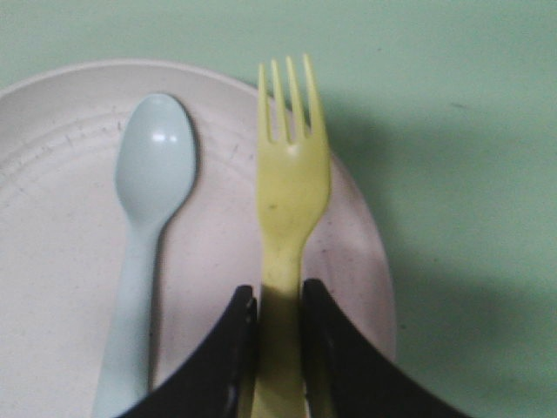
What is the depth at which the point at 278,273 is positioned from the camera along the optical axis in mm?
119

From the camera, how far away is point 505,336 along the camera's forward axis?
17.2cm

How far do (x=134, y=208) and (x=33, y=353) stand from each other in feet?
0.225

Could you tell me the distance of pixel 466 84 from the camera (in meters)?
0.195

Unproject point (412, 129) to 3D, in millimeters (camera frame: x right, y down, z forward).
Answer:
(60, -31, 191)

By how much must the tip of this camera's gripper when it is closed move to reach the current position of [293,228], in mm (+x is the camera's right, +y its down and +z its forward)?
(2, -23, 9)

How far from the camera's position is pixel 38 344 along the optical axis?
0.171m

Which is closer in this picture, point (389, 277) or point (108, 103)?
point (389, 277)

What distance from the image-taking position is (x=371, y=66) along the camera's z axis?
7.76 inches

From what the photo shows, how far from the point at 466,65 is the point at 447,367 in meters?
0.131

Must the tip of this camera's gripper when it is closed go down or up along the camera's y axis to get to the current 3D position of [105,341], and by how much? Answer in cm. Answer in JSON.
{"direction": "down", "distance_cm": 2.4}

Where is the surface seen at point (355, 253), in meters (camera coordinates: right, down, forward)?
(0.031, 0.021, 0.165)

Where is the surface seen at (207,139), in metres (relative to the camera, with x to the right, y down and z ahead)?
(-0.030, -0.026, 0.187)

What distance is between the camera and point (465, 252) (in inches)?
7.07

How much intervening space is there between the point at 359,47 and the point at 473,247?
0.335ft

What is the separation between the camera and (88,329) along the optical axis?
17.1 cm

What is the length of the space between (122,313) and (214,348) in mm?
97

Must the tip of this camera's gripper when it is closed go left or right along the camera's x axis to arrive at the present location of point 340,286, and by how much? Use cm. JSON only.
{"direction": "right", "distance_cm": 2.3}

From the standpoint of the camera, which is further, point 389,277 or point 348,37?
point 348,37

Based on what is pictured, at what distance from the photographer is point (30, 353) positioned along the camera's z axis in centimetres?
17.0

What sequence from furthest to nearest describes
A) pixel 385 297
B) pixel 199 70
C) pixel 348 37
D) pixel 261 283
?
pixel 348 37 → pixel 199 70 → pixel 385 297 → pixel 261 283

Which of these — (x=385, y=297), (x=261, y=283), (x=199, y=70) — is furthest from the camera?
(x=199, y=70)

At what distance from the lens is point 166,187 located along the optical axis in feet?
0.578

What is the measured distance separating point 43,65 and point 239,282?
135mm

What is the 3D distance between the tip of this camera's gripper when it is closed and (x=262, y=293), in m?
0.009

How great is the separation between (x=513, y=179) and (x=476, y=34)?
7.0 cm

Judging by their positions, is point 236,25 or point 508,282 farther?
point 236,25
